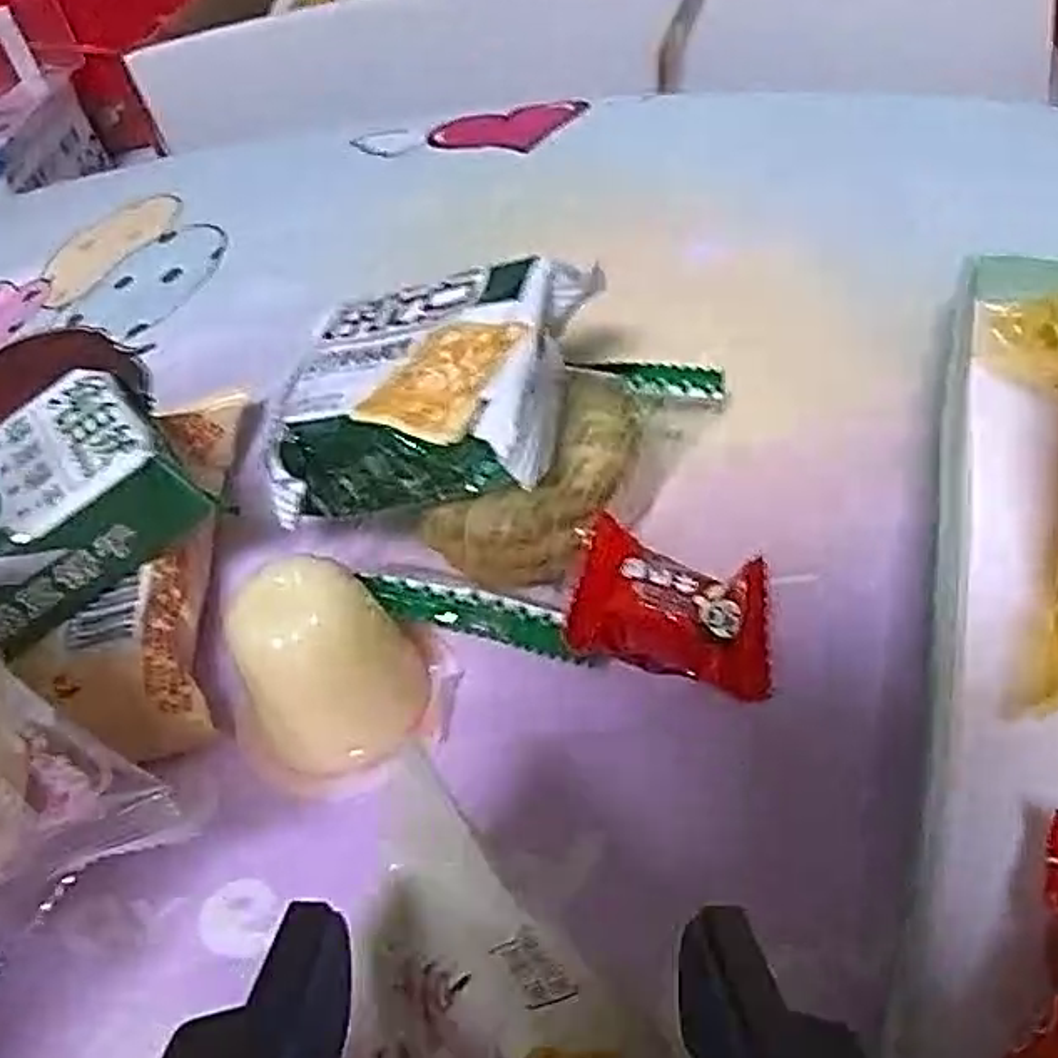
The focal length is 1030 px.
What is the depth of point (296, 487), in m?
0.210
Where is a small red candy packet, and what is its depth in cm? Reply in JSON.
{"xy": [637, 607], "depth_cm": 18.7}
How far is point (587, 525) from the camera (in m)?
0.202
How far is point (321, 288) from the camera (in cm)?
29.8
